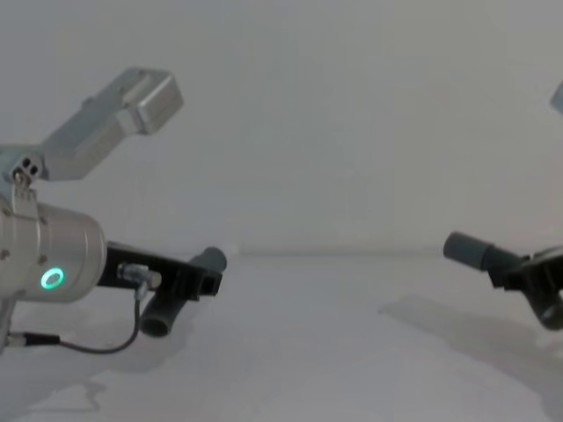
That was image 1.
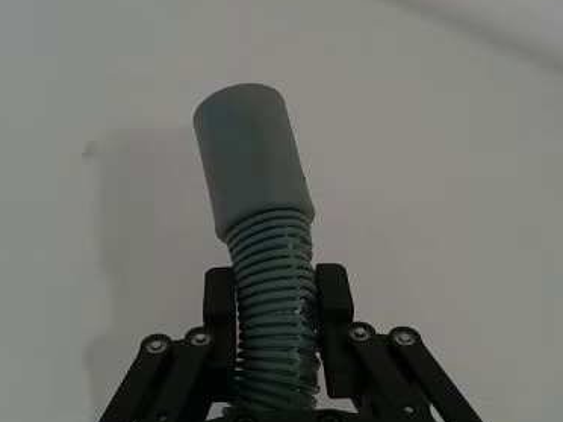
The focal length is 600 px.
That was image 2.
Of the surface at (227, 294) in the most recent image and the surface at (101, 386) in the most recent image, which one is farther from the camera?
The surface at (101, 386) in the most recent image, I'd say.
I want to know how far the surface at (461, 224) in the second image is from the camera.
Its depth is about 260 millimetres.
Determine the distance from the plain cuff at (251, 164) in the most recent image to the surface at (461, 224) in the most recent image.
Somewhere around 122 millimetres.
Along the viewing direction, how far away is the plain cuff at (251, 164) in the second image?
Close to 175 millimetres.
